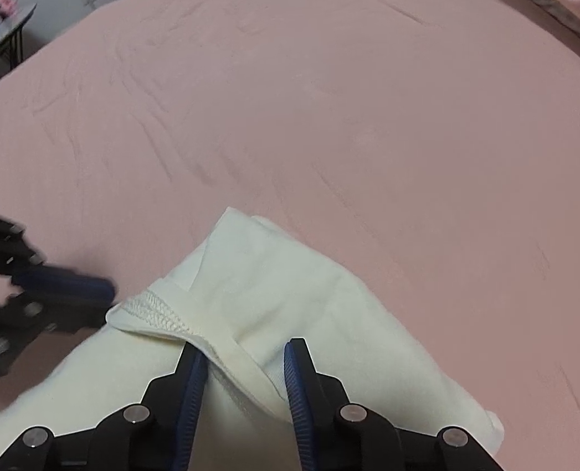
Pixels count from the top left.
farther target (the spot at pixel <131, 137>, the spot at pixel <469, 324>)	The spot at pixel <131, 137>.
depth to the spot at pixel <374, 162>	10 in.
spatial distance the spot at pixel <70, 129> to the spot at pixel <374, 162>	13 in.
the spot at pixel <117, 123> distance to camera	12 in.
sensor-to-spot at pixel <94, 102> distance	13 in.
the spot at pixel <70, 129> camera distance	12 in.
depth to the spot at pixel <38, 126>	13 in.
